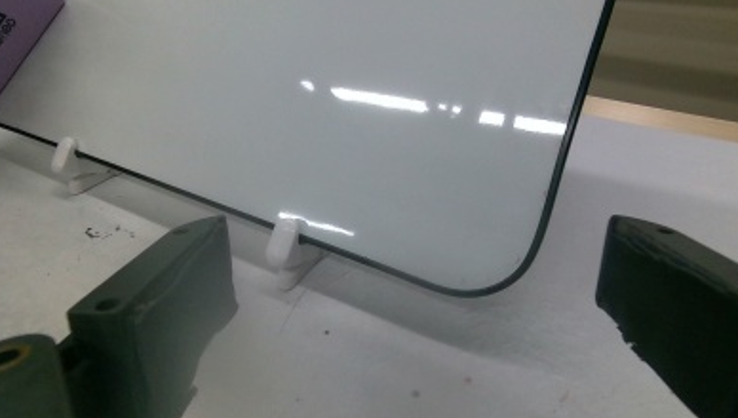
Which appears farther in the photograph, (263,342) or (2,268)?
(2,268)

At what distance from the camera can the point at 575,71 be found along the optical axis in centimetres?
15.6

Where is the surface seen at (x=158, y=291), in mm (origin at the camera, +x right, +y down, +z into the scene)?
(-34, 13, 67)

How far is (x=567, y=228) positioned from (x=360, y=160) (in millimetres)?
131

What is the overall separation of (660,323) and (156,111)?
24.4 cm

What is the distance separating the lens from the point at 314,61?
19.8cm

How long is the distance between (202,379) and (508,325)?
0.131 metres

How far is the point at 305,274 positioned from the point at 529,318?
109 mm

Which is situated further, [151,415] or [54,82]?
[54,82]

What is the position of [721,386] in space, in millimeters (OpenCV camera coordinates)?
(57, 29, 65)

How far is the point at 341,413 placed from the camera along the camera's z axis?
0.511ft

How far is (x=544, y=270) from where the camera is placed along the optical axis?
0.687 feet

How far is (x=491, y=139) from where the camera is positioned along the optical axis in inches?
6.52

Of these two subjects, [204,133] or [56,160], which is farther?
[56,160]

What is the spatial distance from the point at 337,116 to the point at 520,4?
3.56 inches

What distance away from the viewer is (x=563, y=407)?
15.5 cm

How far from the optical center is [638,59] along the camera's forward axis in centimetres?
115.0

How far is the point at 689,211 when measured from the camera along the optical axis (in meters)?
0.244

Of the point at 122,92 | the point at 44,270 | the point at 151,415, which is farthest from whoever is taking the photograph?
the point at 122,92

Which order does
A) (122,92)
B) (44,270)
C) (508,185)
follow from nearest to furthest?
(508,185)
(44,270)
(122,92)

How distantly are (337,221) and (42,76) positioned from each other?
0.235 m

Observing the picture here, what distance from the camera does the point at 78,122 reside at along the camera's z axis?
0.255 m

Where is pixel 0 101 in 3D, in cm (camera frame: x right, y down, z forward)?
(-25.2, -7.4, 28.7)
